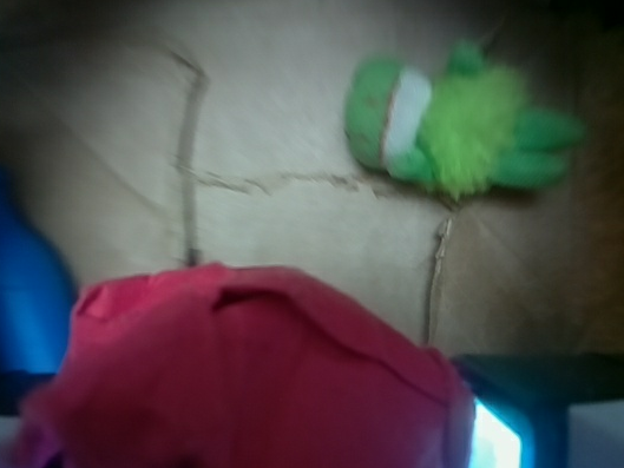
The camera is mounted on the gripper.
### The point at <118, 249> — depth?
15.8 cm

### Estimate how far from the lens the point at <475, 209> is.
15.7 cm

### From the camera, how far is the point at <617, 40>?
12.7 cm

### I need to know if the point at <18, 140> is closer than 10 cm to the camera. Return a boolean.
false

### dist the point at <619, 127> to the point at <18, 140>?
23.7 cm

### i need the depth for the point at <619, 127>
13.6 cm

